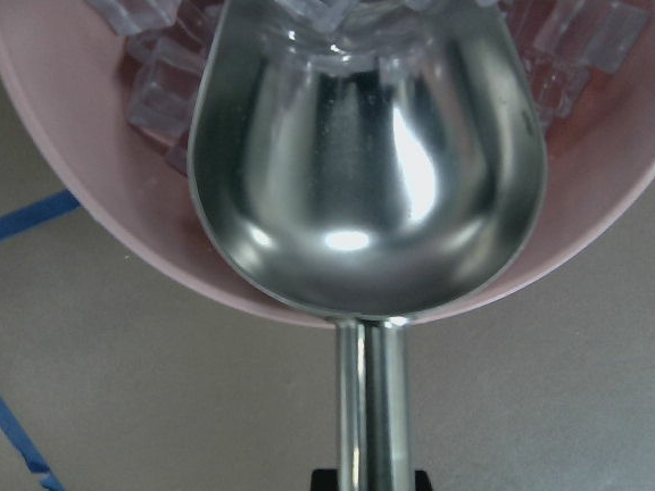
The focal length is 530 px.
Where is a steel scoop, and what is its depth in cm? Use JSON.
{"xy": [367, 166], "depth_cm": 16.2}
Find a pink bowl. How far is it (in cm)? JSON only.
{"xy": [57, 53], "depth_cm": 16.0}
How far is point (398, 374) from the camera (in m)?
0.126
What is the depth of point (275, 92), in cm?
16.7
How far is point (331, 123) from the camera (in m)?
0.168
